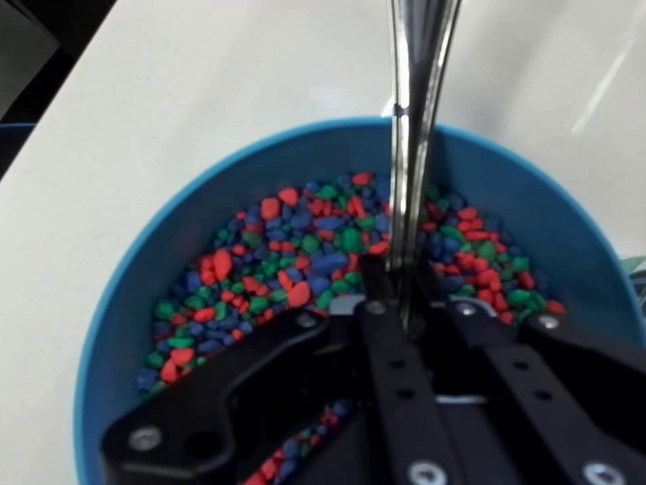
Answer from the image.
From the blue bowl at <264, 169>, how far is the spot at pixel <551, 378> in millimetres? 96 mm
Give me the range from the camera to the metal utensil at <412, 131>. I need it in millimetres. 142 mm
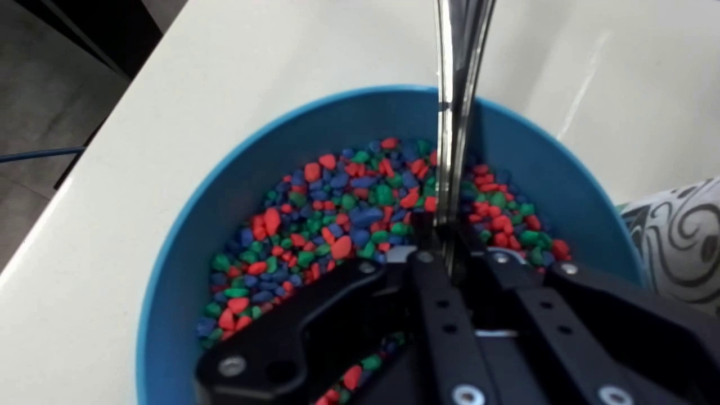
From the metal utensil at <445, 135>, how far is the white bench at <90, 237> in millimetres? 160 mm
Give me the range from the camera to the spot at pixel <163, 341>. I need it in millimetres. 130 mm
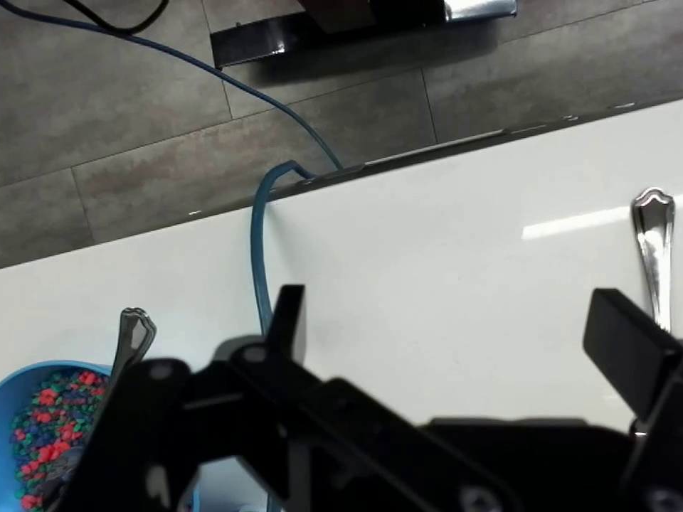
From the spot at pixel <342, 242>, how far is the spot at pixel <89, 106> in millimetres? 1194 mm
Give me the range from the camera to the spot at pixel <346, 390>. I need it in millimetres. 95 mm
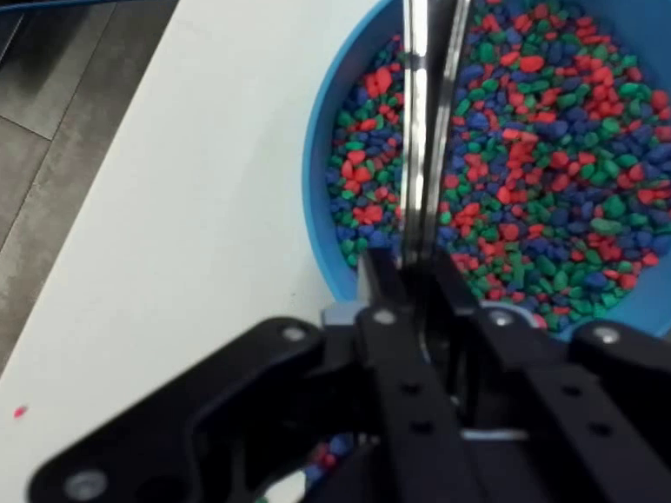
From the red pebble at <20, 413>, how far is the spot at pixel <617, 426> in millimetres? 285 mm
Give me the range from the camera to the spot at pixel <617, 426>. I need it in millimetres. 93 mm
